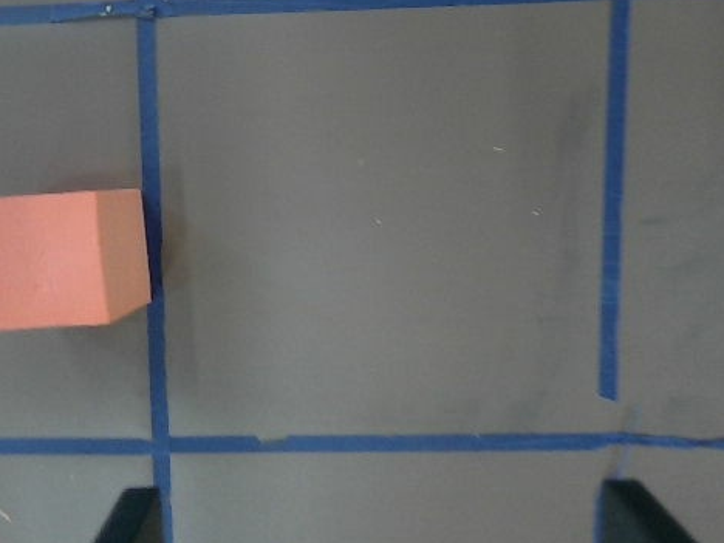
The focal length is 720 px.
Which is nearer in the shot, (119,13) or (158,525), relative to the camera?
(158,525)

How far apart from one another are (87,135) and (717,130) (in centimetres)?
33.0

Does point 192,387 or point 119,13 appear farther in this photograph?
point 192,387

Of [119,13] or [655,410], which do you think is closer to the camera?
[119,13]

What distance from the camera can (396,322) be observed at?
0.392 meters

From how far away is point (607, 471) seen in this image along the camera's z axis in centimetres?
40.4

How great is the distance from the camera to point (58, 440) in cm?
40.1

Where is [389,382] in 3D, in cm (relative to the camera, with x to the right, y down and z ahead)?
(1.5, 6.1, 39.7)

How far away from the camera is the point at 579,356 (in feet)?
1.294

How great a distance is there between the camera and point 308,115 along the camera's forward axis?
1.230 ft

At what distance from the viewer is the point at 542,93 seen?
0.373 metres

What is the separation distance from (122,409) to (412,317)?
0.169 metres

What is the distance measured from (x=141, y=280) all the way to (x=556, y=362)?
8.87 inches

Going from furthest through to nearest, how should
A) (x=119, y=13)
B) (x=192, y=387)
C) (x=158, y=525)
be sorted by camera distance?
(x=192, y=387) → (x=119, y=13) → (x=158, y=525)

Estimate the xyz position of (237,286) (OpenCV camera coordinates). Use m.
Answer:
(-0.068, 0.008, 0.389)

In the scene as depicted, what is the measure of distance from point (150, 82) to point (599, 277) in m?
0.259

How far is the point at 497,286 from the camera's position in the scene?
38.9 cm

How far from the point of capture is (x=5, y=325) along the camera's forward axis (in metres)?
0.330

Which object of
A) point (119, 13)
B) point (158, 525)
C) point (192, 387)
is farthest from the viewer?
point (192, 387)

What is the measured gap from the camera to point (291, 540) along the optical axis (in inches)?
16.15

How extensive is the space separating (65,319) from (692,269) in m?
0.318

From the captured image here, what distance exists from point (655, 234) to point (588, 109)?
0.075 m

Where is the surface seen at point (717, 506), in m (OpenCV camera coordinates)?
(0.193, 0.128, 0.408)
